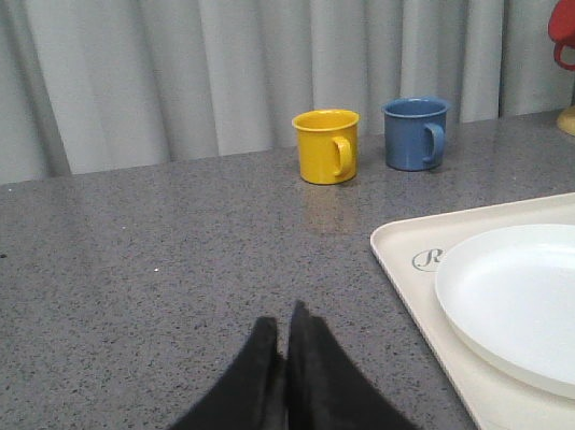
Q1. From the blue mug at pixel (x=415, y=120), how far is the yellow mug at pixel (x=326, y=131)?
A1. 10.1 cm

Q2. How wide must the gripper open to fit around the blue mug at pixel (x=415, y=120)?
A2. 7.0 cm

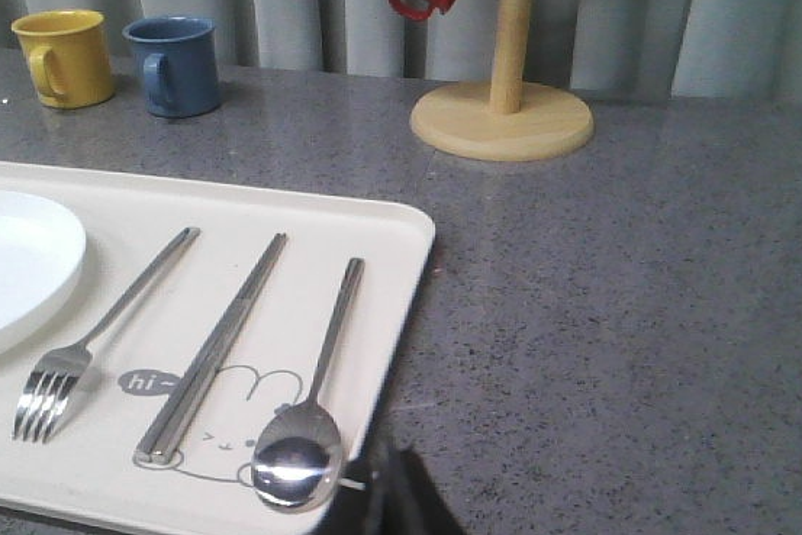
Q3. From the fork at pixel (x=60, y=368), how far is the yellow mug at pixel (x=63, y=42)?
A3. 38.5 cm

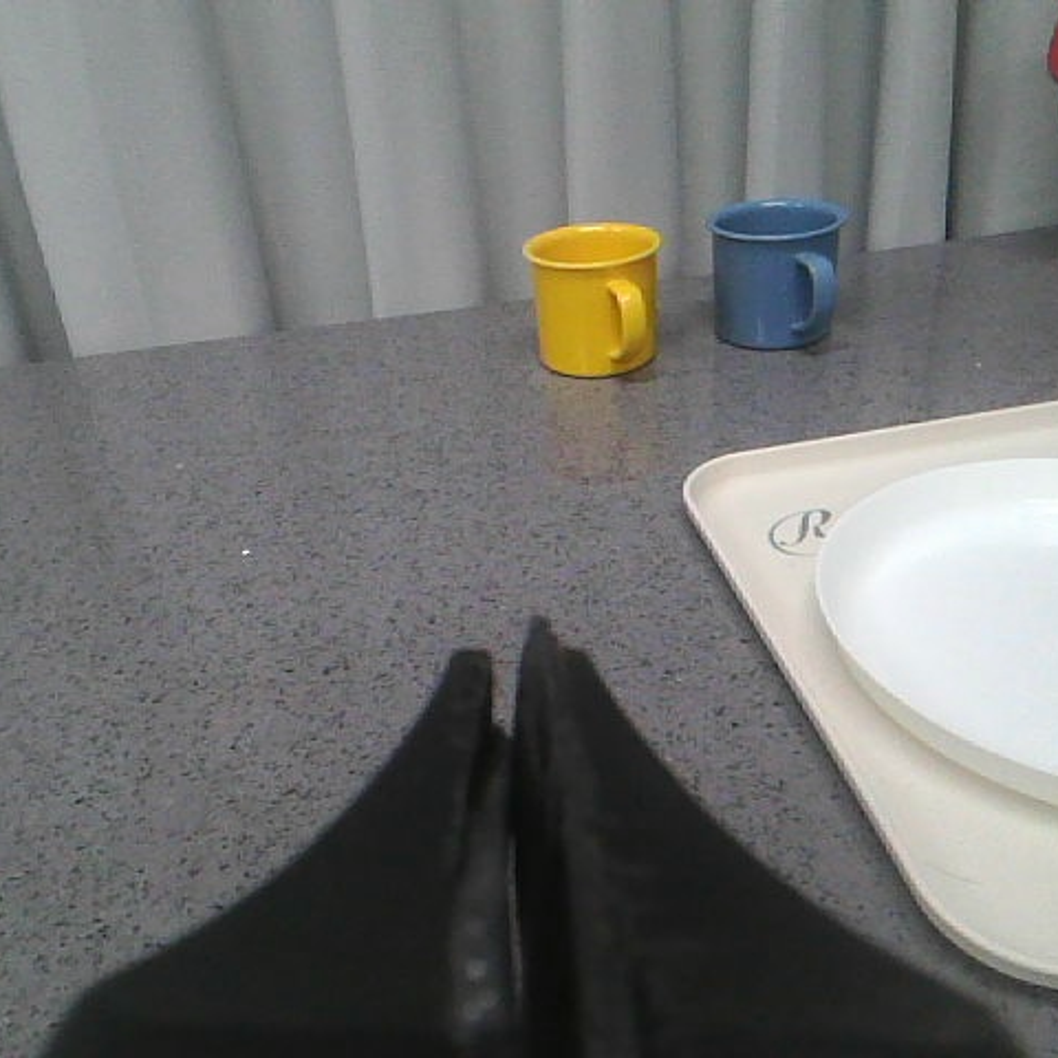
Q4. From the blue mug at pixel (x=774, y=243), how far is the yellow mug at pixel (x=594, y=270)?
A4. 10.1 cm

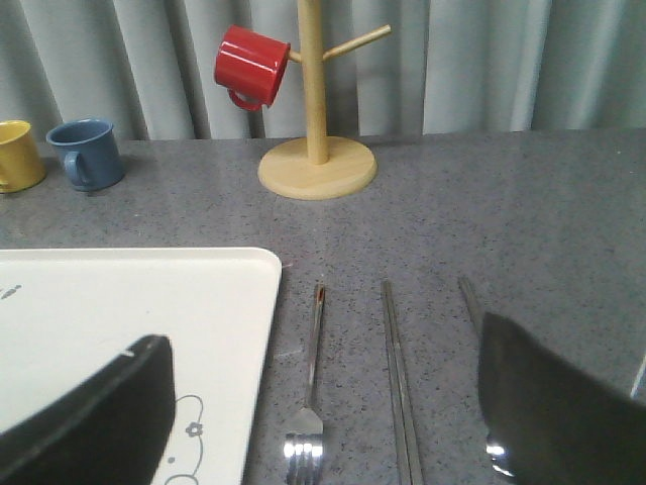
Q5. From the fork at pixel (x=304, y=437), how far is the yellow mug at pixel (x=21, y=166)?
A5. 50.2 cm

